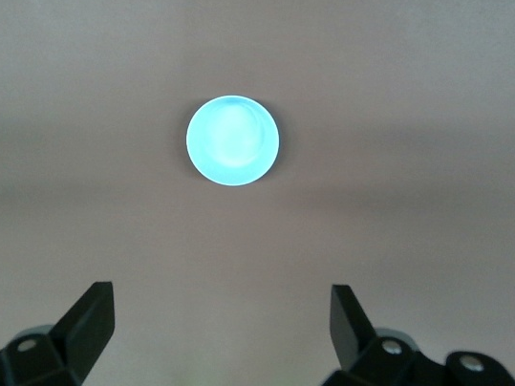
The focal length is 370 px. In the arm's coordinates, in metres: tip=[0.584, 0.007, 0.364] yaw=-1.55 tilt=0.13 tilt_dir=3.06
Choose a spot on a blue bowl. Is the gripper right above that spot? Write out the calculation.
Blue bowl: pixel (233, 140)
Going straight down, the gripper lands at: (242, 137)
Offset right in the image: about -0.013 m
Offset up in the image: about -0.005 m
Image right, in the arm's axes = (cos(yaw), sin(yaw)) = (cos(-1.55), sin(-1.55)) = (0.021, -1.000)
Image up, in the arm's axes = (-sin(yaw), cos(yaw)) = (1.000, 0.021)
Move = offset right * image right + offset up * image up = -0.013 * (0.021, -1.000) + (-0.005) * (1.000, 0.021) = (-0.005, 0.013) m
Goal = tip + move = (0.584, 0.007) + (-0.005, 0.013) = (0.579, 0.020) m
Length of the move = sqrt((-0.005)^2 + 0.013^2) = 0.014 m
Lined up (within 0.02 m)? 0.014 < 0.02, so yes
